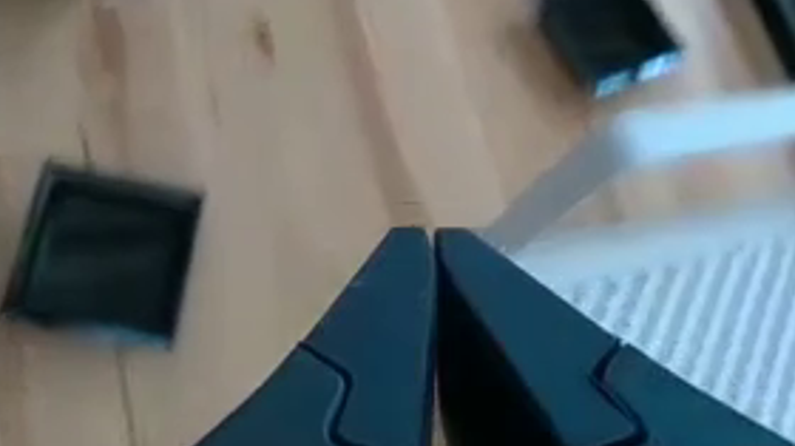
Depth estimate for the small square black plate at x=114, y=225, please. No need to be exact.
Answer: Approx. 35 centimetres
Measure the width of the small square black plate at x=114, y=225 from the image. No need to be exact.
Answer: Approx. 6 centimetres
